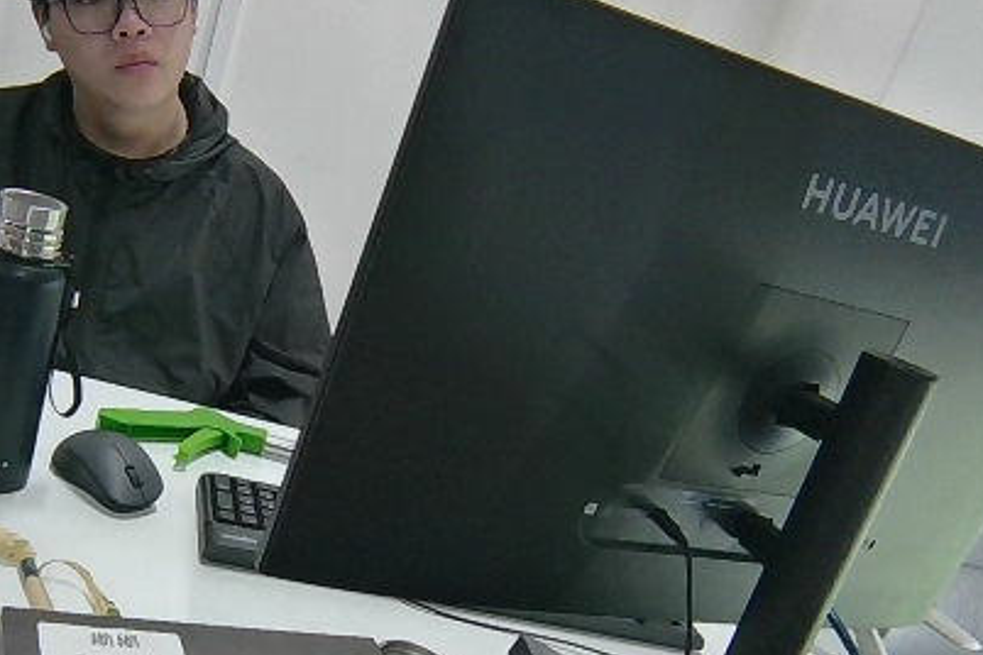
If you index the photo as a matrix with rows counted from the top, does the mouse sit in an earlier row than the dark flask? No.
Sorting the mouse and the dark flask by pixel row counted from the top, largest first, which ends up first in the list: the mouse or the dark flask? The mouse.
